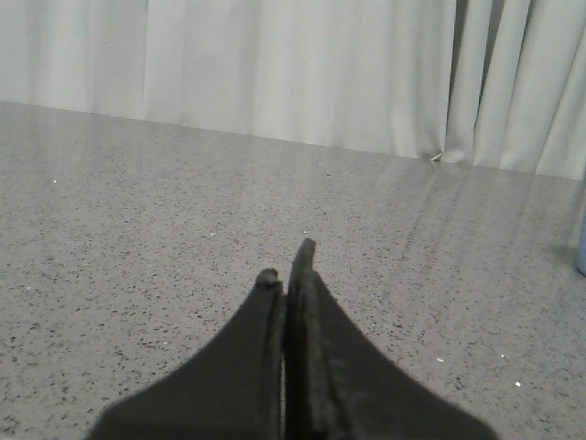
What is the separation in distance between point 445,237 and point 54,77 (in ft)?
2.17

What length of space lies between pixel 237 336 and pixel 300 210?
1.285ft

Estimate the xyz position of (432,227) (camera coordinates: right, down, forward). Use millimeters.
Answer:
(148, 30, 481)

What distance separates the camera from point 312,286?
10.6 cm

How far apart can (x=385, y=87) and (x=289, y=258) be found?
18.98 inches

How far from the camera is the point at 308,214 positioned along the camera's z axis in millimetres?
466

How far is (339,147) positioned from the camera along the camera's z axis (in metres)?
0.80

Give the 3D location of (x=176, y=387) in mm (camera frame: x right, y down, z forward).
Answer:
(-17, 27, 64)

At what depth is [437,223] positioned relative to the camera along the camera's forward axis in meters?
0.50

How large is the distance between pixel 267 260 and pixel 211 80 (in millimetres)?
476

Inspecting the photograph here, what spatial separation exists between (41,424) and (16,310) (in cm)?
9.1

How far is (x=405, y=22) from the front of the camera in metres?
0.72

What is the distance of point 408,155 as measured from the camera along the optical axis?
2.643 feet

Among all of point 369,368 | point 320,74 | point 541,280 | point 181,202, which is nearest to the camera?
point 369,368

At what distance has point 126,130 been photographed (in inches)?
27.35

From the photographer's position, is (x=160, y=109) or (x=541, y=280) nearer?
(x=541, y=280)

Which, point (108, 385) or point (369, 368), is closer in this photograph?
point (369, 368)

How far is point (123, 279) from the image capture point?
30.3 cm

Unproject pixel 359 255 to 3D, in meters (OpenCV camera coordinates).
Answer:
(0.057, 0.048, 0.391)

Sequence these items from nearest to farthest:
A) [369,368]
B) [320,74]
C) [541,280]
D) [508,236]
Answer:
1. [369,368]
2. [541,280]
3. [508,236]
4. [320,74]

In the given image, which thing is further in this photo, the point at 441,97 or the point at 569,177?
the point at 569,177

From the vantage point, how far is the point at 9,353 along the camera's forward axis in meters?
0.23

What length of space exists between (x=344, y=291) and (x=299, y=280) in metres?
0.23
